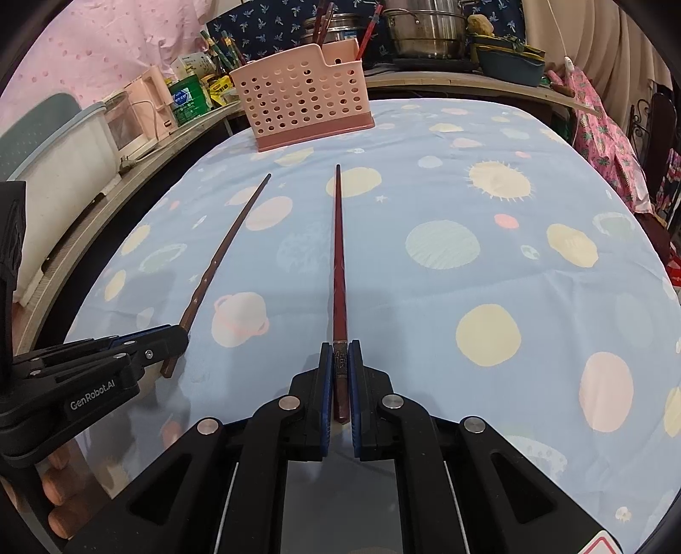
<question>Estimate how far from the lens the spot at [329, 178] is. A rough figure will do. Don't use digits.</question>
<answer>ten inches</answer>
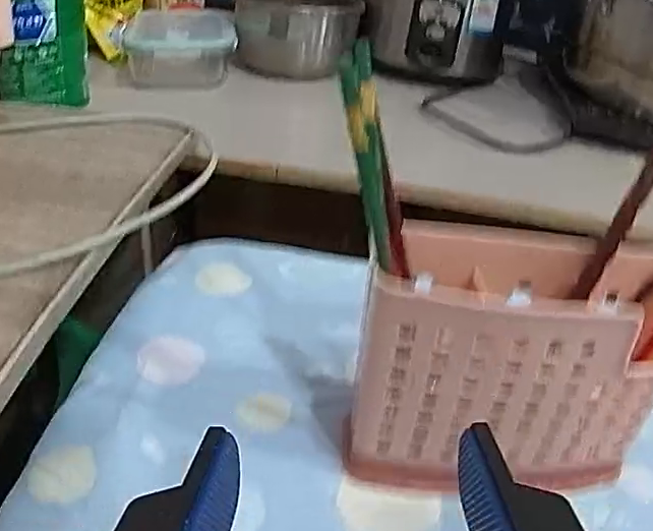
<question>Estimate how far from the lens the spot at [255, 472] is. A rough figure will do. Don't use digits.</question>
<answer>fourteen inches</answer>
